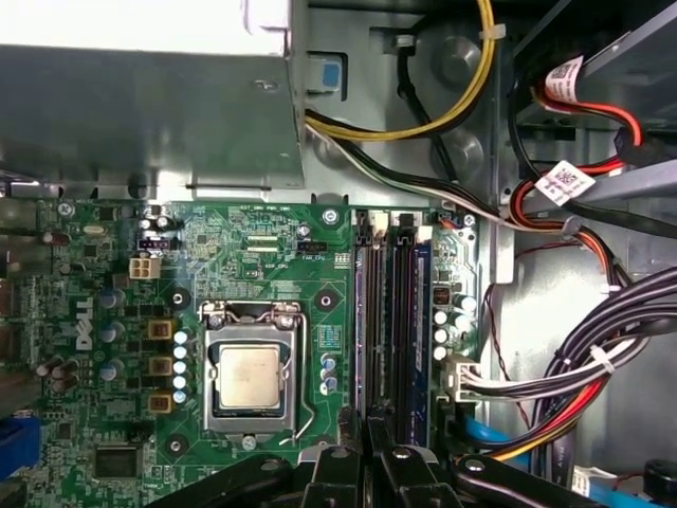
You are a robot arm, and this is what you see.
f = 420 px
[request] How wide is the silver processor chip located at (248, 381) from the gripper's point of view?
[reply] About 1.2in.
[request] How much distance separates the camera from the motherboard located at (201, 336)?
[reply] About 8.3in.
[request] If I'm looking through this camera, how far away is the silver processor chip located at (248, 381)?
[reply] About 8.2in.
[request] Roughly how far is the motherboard located at (201, 336) from the silver processor chip located at (248, 381) in the actual scene?
[reply] About 1.3in.
